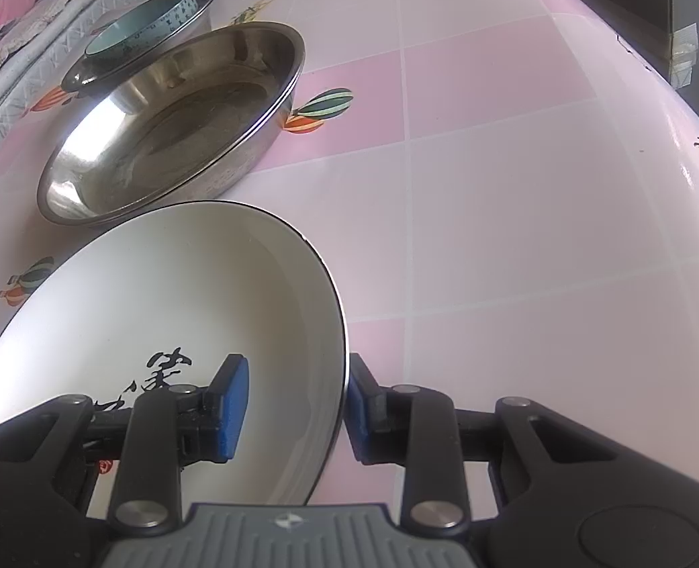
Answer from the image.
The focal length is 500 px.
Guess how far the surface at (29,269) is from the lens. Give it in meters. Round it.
0.30
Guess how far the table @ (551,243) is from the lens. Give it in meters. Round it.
0.18
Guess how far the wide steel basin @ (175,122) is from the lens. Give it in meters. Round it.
0.33
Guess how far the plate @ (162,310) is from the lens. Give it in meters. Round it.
0.19
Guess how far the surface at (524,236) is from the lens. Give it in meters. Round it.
0.19
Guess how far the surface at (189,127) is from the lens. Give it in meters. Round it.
0.32
